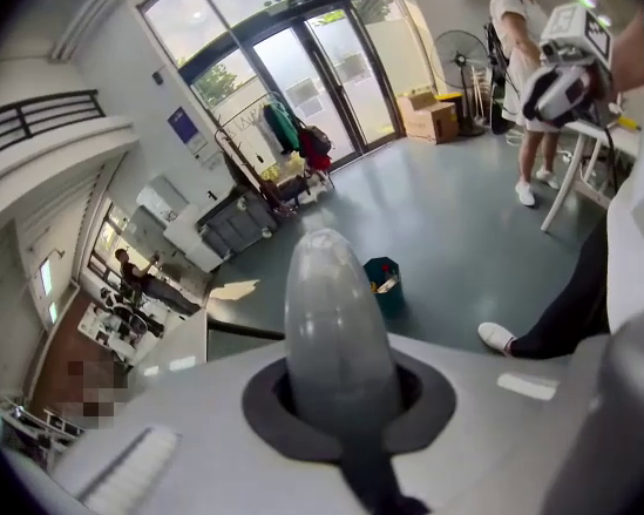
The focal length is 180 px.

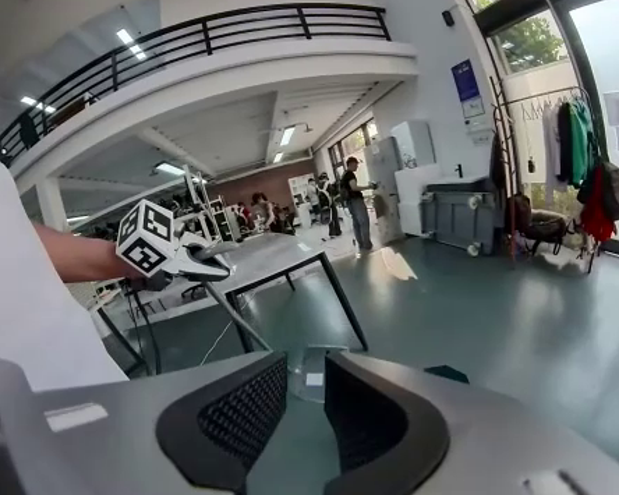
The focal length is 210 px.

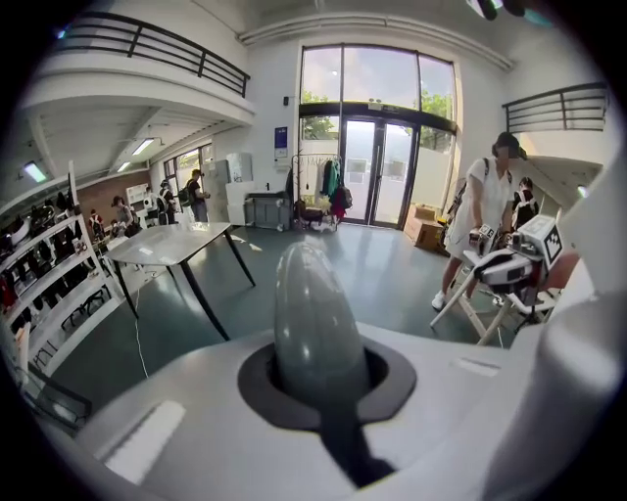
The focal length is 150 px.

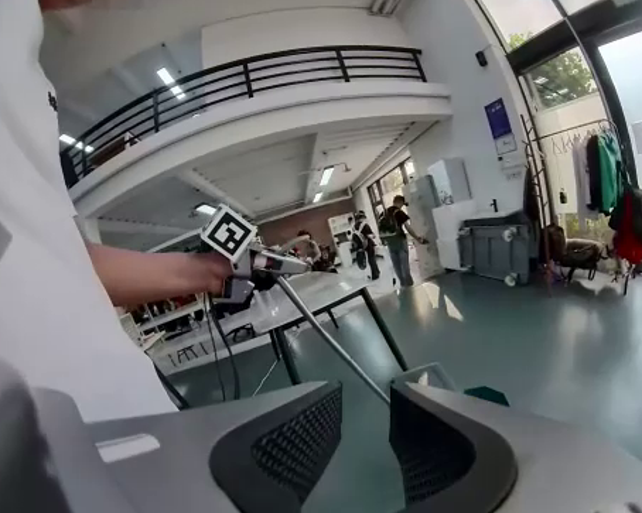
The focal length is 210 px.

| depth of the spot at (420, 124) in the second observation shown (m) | 2.6 |
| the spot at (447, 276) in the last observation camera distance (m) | 2.8 |
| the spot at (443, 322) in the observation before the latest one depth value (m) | 1.1 |
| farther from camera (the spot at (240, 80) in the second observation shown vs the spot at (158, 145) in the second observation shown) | spot at (158, 145) in the second observation shown |
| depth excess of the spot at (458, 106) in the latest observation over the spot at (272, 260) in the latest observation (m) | 1.9 |
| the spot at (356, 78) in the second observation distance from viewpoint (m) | 2.3 |
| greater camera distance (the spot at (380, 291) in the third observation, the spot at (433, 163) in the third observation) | spot at (433, 163) in the third observation |
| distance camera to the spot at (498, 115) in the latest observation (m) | 1.8 |
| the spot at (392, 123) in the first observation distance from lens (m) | 2.3 |
